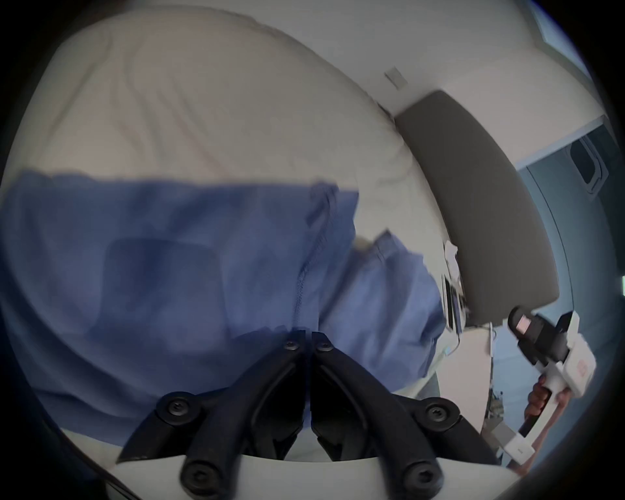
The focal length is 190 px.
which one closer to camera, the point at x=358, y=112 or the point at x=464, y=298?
The point at x=358, y=112.
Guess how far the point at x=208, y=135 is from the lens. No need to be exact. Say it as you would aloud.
Eleven centimetres.
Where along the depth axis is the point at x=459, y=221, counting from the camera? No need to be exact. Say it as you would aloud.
Seventy-one centimetres.
